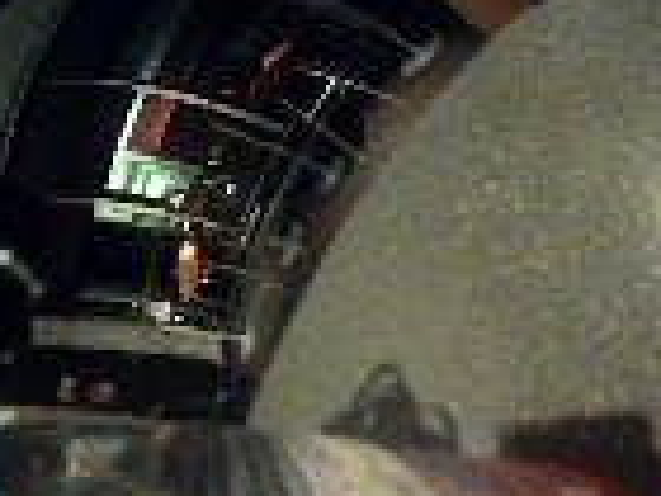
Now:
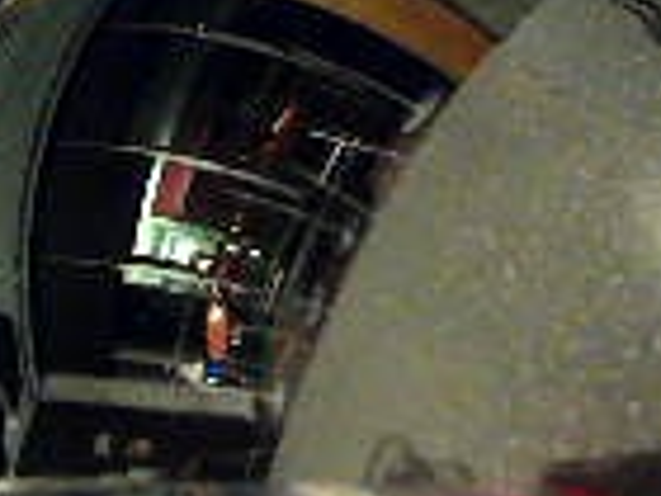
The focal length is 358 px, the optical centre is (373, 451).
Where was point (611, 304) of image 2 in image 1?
[628, 283]
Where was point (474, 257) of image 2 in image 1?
[490, 213]
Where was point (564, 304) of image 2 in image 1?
[581, 275]
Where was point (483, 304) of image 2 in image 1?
[495, 263]
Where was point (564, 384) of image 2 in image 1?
[574, 356]
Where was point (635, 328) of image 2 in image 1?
[653, 310]
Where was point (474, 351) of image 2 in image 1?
[479, 310]
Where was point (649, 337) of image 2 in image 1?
out of view
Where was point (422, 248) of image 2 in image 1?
[428, 196]
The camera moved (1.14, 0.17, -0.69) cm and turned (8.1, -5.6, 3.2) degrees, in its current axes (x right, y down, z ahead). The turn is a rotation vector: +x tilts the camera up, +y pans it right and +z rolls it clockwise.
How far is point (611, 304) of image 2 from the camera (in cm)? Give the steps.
Same point in image 1: (628, 283)
Lens distortion: too large to triangulate
Estimated depth ≈ 9.5 cm
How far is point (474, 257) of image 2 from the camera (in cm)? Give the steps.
Same point in image 1: (490, 213)
Lens distortion: too large to triangulate
Estimated depth ≈ 15.2 cm
